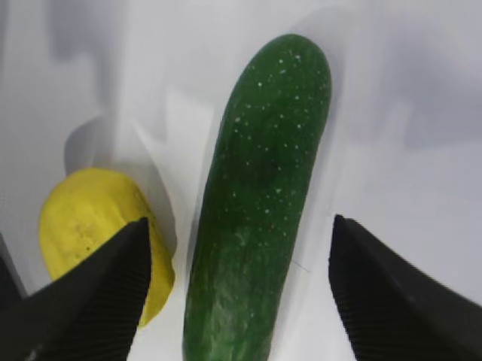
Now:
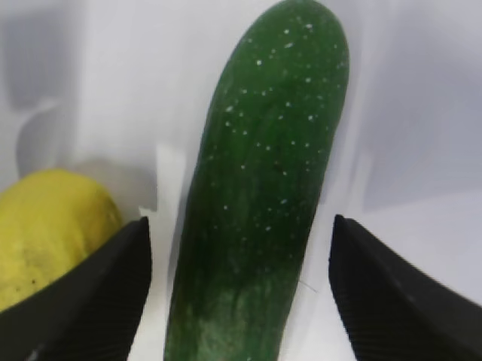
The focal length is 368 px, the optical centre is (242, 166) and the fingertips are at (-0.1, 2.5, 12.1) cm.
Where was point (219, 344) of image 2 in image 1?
[229, 301]
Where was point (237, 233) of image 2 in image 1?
[243, 214]
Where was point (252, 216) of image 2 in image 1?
[254, 201]
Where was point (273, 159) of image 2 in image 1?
[270, 157]
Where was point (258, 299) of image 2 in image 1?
[259, 267]
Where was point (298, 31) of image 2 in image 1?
[290, 60]
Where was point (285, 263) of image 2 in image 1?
[280, 239]
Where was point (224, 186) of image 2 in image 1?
[233, 178]
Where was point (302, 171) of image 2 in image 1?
[292, 167]
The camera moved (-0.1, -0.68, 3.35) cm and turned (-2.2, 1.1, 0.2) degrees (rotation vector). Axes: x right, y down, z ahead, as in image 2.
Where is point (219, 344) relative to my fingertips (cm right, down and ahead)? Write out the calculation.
In image 1: (229, 301)
Lens distortion: small
Without the rotation = (229, 301) rotated by (2.2, -1.1, -0.2) degrees = (223, 285)
Shift in y = 285 − 344 = -59 px
Pixels from centre = 285 − 166 = 119 px
Depth = (focal length × move down − pixels from centre × move ahead) / shift = (368 × (-0.68) − 119 × 3.35) / (-59) = (-250.24 − 398.65) / (-59) = -648.89 / (-59) = 11.0 cm
Right of the camera = (x − centre x) × depth / focal length = (219 − 242) × 11.0 / 368 = -0.7 cm
Down from the camera = (y − centre y) × depth / focal length = (344 − 166) × 11.0 / 368 = 5.3 cm
From the fingertips = (right, down, depth) − fingertips = (-0.7, 5.3, 11.0) − (-0.1, 2.5, 12.1) = (-0.6, 2.8, -1.1) cm
Between the fingers? no
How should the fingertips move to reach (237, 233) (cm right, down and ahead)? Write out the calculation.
In image 1: (243, 214)
Lens distortion: small
Without the rotation = (243, 214) rotated by (2.2, -1.1, -0.2) degrees = (236, 200)
Shift in y = 200 − 233 = -33 px
Pixels from centre = 200 − 166 = 34 px
Depth = (focal length × move down − pixels from centre × move ahead) / shift = (368 × (-0.68) − 34 × 3.35) / (-33) = (-250.24 − 113.9) / (-33) = -364.14 / (-33) = 11.0 cm
Right of the camera = (x − centre x) × depth / focal length = (237 − 242) × 11.0 / 368 = -0.1 cm
Down from the camera = (y − centre y) × depth / focal length = (233 − 166) × 11.0 / 368 = 2.0 cm
From the fingertips = (right, down, depth) − fingertips = (-0.1, 2.0, 11.0) − (-0.1, 2.5, 12.1) = (0.0, -0.5, -1.1) cm
Between the fingers? yes
